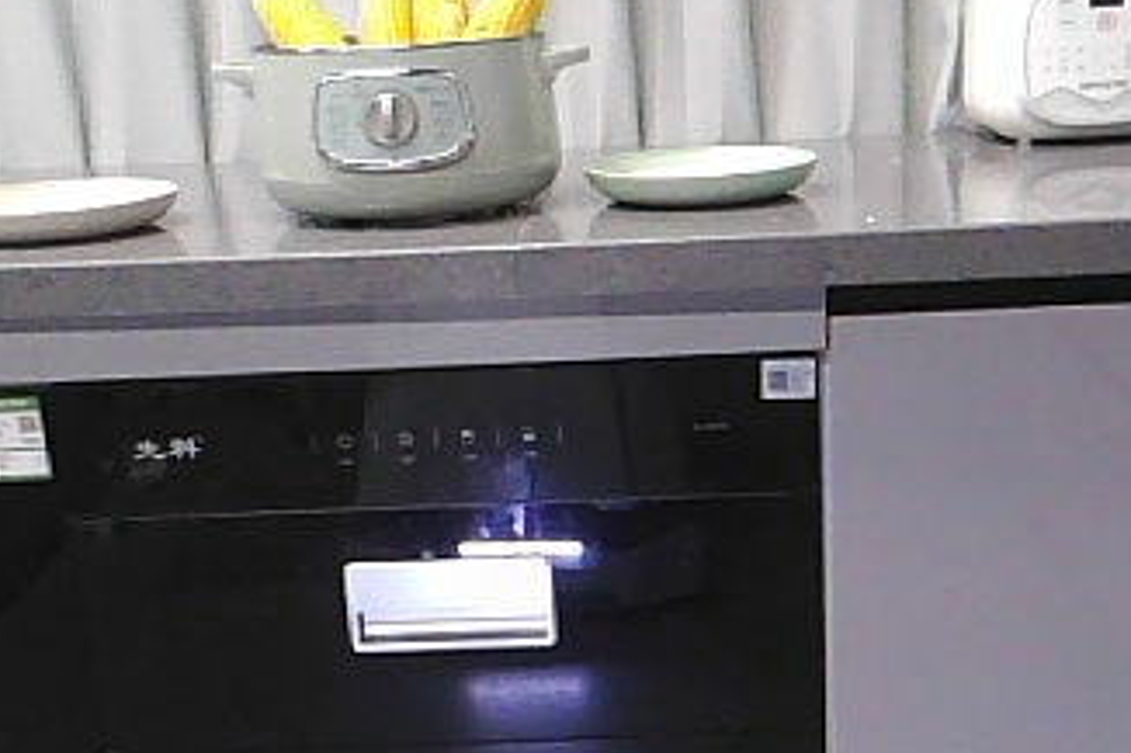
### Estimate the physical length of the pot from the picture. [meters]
0.24 m

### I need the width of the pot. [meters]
0.13 m

